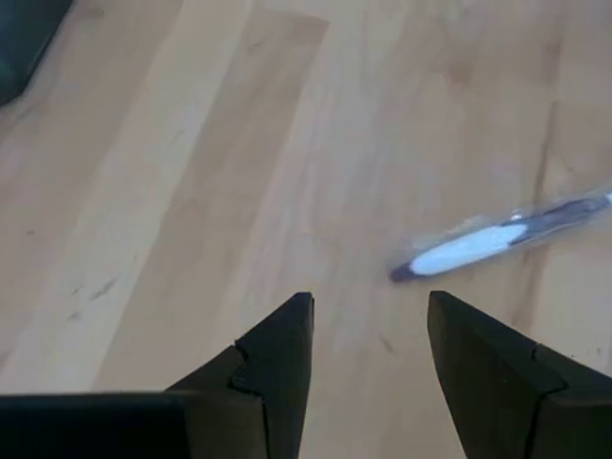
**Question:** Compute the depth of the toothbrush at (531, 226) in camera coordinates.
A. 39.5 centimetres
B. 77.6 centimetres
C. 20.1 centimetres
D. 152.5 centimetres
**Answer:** C

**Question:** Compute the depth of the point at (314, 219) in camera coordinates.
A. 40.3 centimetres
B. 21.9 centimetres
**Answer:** B

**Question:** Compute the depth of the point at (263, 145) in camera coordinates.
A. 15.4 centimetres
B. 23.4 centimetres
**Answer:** B

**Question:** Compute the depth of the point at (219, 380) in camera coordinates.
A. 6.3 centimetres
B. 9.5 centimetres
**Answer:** A

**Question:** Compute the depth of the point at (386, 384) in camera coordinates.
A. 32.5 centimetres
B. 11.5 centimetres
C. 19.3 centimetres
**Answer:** C

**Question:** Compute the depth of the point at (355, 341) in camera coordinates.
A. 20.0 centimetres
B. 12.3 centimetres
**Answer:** A

